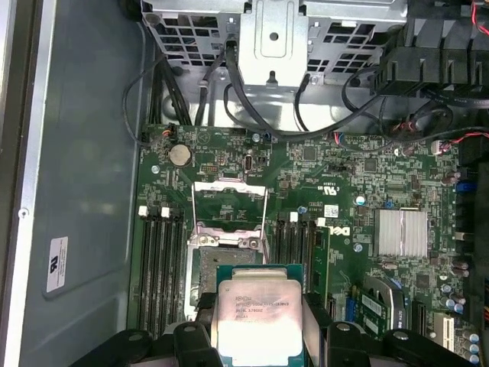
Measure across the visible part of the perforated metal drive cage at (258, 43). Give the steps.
Physical size ≈ 19.0 cm
Edge pixels: (158, 43), (384, 43)
Size in the image = 384 − 158 = 226 px
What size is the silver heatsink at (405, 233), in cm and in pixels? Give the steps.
Physical size ≈ 4.6 cm
Edge pixels: (375, 232), (427, 234)
Size in the image = √((427 − 375)² + (234 − 232)²) = 52 px
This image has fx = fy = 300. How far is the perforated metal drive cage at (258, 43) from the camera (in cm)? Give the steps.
Depth = focal length × physical size / size in the image = 300 × 19.0 / 226 = 25.2 cm
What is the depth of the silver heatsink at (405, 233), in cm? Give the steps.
Depth = focal length × physical size / size in the image = 300 × 4.6 / 52 = 26.5 cm
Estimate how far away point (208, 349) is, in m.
0.095
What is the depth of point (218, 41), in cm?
25.5
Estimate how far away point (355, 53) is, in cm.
26.1
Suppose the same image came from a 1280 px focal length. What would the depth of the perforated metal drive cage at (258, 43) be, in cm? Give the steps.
Depth = focal length × physical size / size in the image = 1280 × 19.0 / 226 = 107.6 cm
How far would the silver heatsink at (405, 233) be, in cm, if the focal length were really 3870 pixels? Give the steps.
Depth = focal length × physical size / size in the image = 3870 × 4.6 / 52 = 342.3 cm
